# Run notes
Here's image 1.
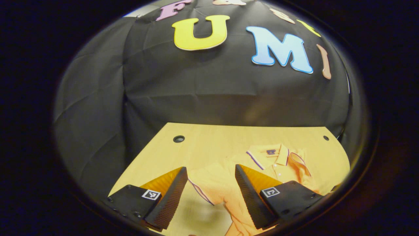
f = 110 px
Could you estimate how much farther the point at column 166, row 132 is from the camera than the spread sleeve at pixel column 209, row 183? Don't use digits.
Two hundred seventy-one millimetres.
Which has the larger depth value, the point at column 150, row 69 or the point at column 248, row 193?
The point at column 150, row 69.
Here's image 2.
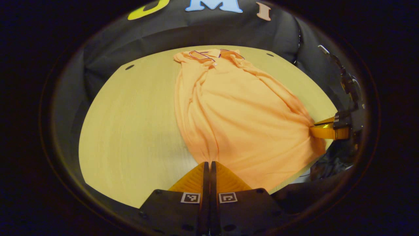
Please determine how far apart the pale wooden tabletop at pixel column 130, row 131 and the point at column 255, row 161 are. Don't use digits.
Two hundred forty-seven millimetres.
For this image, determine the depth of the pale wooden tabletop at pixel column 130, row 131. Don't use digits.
One hundred seventy-six millimetres.
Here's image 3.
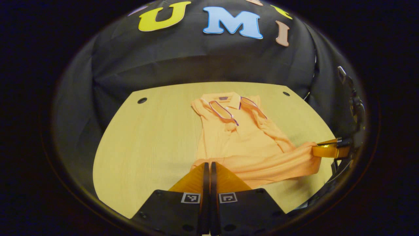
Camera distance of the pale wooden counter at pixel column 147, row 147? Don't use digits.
Two hundred sixty-six millimetres.
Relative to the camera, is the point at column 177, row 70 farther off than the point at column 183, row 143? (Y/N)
Y.
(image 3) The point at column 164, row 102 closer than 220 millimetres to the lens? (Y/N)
N.
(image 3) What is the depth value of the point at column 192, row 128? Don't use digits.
Three hundred twenty-six millimetres.
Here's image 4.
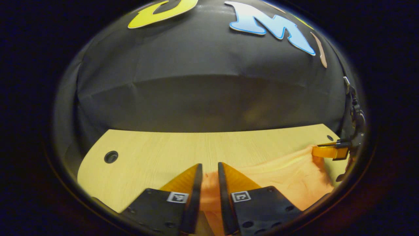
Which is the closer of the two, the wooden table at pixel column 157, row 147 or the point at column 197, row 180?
The point at column 197, row 180.
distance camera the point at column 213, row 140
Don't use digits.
Two hundred ninety-one millimetres.
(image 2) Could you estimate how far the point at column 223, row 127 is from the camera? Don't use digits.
One hundred seventy-six millimetres.
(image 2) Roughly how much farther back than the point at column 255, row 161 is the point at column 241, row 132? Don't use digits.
Thirty millimetres.
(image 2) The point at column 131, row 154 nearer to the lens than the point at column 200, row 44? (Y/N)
Y.
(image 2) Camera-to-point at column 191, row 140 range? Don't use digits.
One hundred sixty-five millimetres.
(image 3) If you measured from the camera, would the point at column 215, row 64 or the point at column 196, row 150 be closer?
The point at column 196, row 150.
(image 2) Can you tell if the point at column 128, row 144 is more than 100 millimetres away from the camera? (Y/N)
Y.
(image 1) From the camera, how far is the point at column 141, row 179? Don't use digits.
Two hundred forty-three millimetres.
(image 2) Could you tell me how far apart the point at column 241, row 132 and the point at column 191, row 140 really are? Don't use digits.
Eighty-six millimetres.
